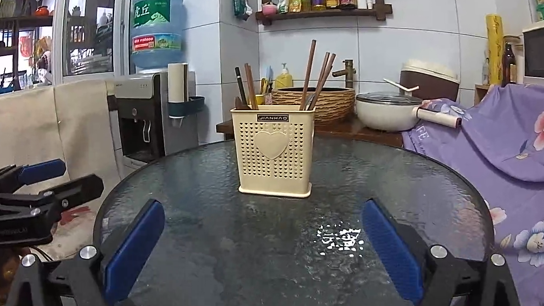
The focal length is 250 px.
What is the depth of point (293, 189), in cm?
42.9
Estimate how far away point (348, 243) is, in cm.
28.8
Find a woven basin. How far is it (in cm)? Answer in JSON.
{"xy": [334, 105], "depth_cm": 95.7}
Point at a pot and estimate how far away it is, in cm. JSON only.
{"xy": [381, 110], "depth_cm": 82.2}
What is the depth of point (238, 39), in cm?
124.5
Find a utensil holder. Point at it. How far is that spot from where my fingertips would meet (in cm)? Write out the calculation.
Where the fingertips would meet: at (264, 196), depth ~ 12.9 cm
Utensil holder: at (274, 138), depth ~ 41.2 cm
Forward = object depth - fingertip depth = 41.2 - 12.9 = 28.3 cm
Right of the fingertips ~ 2.0 cm
Down from the fingertips ~ -2.0 cm
Distance = sqrt(forward**2 + right**2 + down**2) = sqrt(28.3**2 + 2.0**2 + (-2.0)**2) = 28.4 cm
